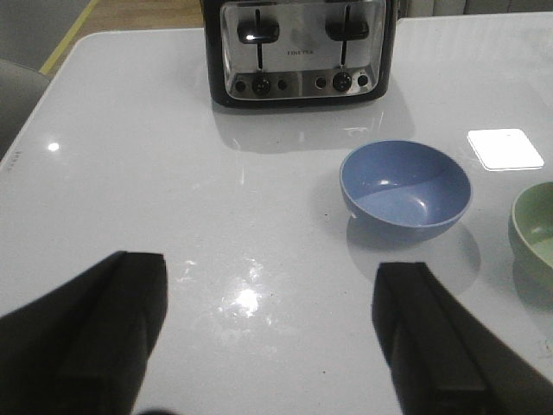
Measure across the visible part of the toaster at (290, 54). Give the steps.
Real span ≈ 25.9 cm
Edges: (206, 54), (391, 54)
Apparent span = 391 - 206 = 185 px
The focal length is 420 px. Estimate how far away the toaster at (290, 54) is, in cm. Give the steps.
Distance = focal length * real span / apparent span = 420 * 25.9 / 185 = 58.8 cm
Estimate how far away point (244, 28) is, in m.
0.553
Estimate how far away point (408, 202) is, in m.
0.495
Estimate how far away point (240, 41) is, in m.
0.556
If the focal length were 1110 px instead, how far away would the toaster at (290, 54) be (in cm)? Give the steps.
Distance = focal length * real span / apparent span = 1110 * 25.9 / 185 = 155.4 cm
